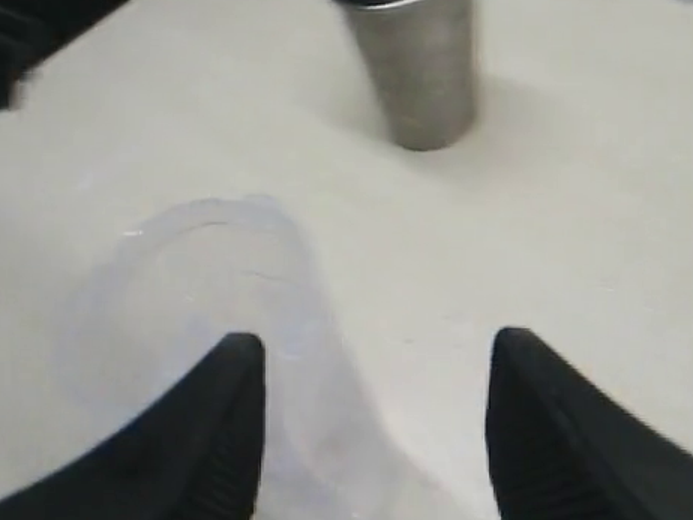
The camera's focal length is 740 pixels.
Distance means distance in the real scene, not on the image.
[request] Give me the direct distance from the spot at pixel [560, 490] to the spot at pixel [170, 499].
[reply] In the real scene, the spot at pixel [560, 490] and the spot at pixel [170, 499] are separated by 4.3 cm, point to point.
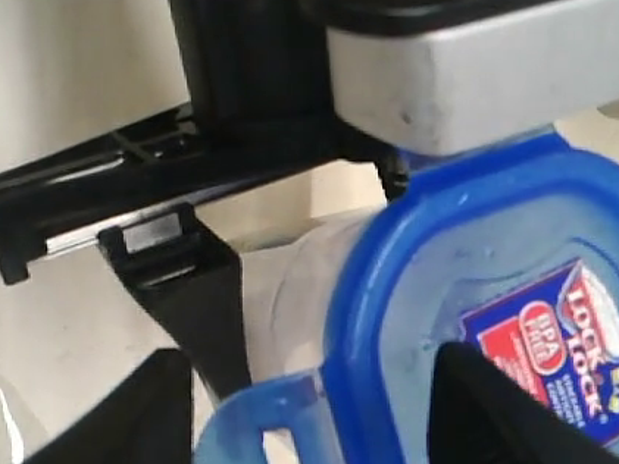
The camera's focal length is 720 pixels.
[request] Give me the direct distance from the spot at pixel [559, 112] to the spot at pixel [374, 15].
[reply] In the real scene, the spot at pixel [559, 112] and the spot at pixel [374, 15] are separated by 3.5 cm, point to point.
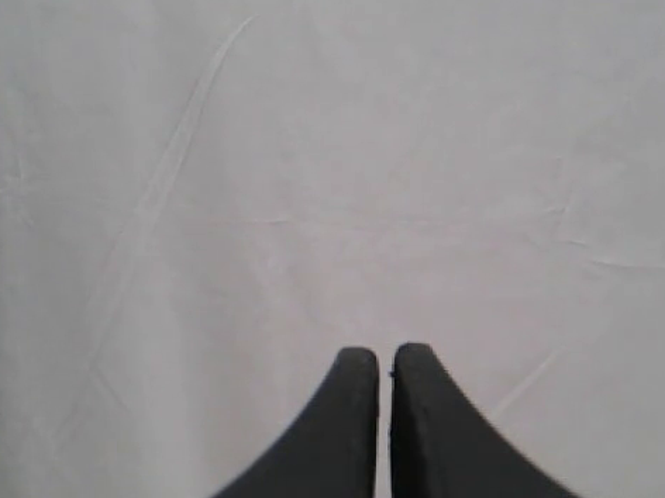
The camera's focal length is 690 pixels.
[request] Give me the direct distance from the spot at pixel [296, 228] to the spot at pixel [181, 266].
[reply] In the real scene, the spot at pixel [296, 228] and the spot at pixel [181, 266] are separated by 13.8 cm, point to point.
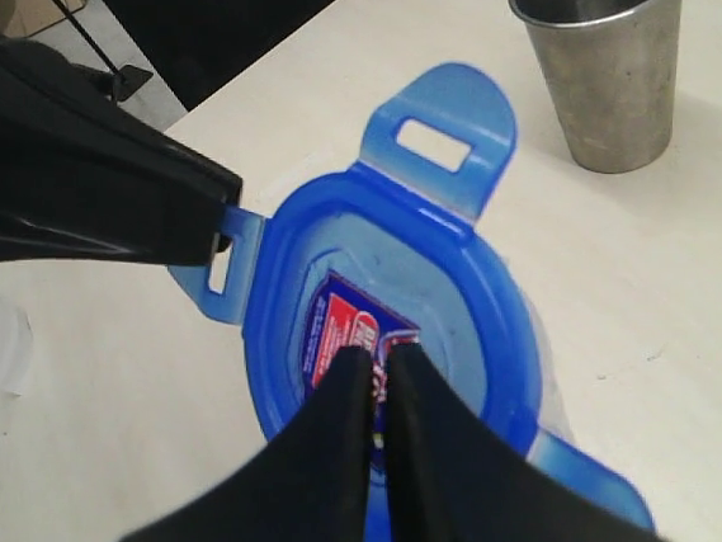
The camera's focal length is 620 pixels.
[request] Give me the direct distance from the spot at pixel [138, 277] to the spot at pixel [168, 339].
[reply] In the real scene, the spot at pixel [138, 277] and the spot at pixel [168, 339] are separated by 8.2 cm, point to point.
